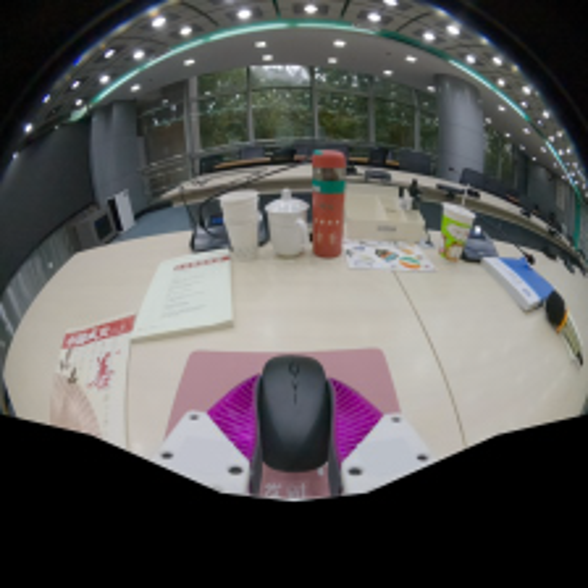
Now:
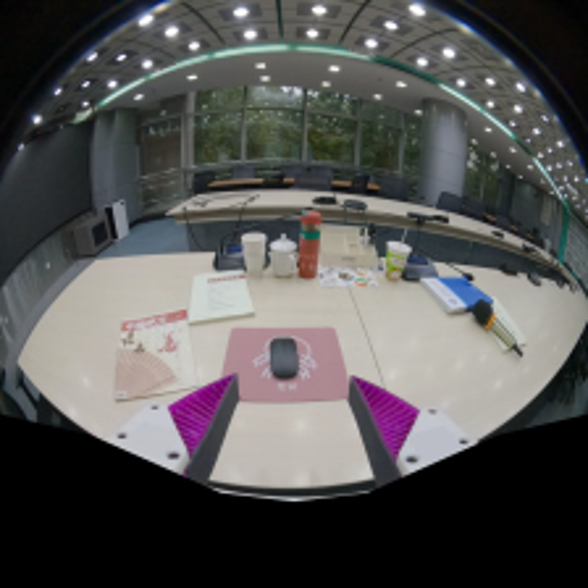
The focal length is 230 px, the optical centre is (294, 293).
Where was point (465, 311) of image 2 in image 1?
[538, 306]
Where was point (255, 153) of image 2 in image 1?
[265, 136]
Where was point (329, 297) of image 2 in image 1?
[365, 288]
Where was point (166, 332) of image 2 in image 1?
[102, 353]
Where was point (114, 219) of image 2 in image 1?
[117, 210]
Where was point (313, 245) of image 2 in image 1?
[334, 203]
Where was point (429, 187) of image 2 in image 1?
[449, 163]
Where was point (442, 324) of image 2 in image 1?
[521, 327]
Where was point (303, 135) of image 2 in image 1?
[313, 116]
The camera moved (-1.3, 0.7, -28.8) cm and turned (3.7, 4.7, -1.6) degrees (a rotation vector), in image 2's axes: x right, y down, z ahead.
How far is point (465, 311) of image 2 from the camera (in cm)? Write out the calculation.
Match in image 1: (538, 306)
Lens distortion: too large to triangulate
Estimated depth ≈ 64.7 cm
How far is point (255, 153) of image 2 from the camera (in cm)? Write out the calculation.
Match in image 1: (265, 136)
Lens distortion: too large to triangulate
Estimated depth ≈ 443.8 cm
